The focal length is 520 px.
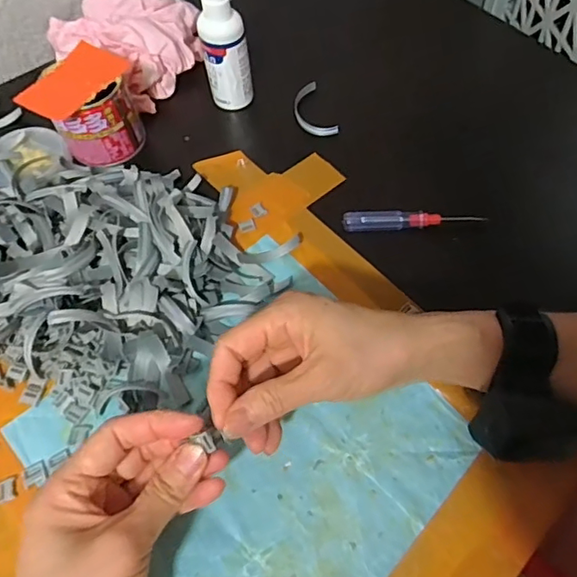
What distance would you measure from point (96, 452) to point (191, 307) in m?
0.132

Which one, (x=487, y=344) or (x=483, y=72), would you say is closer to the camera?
(x=487, y=344)

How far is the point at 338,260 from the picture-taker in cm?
42.9

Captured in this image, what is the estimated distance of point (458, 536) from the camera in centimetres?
33.2

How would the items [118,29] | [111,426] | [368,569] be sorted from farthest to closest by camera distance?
[118,29]
[368,569]
[111,426]

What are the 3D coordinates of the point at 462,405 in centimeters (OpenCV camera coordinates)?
(12.4, 8.1, 36.5)

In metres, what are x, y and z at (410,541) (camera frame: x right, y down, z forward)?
(0.076, 0.152, 0.331)

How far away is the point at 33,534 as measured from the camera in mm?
273

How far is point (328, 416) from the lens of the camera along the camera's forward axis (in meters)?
0.370

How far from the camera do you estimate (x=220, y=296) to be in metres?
0.411

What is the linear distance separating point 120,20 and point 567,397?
1.586ft

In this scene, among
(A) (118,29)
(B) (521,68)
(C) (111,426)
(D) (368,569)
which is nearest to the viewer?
(C) (111,426)

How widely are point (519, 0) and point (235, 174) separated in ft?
2.185

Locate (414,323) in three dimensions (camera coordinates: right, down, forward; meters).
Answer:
(0.076, 0.020, 0.307)

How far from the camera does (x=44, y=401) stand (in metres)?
0.388

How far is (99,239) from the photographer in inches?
16.20

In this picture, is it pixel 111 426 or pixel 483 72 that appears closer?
pixel 111 426

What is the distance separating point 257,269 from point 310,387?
14.7 cm

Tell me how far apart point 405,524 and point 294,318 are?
15.0 centimetres

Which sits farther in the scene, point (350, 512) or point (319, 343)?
point (350, 512)

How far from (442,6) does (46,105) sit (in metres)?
0.498

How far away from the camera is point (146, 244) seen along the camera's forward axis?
41.3cm

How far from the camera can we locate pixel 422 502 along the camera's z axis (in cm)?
34.1
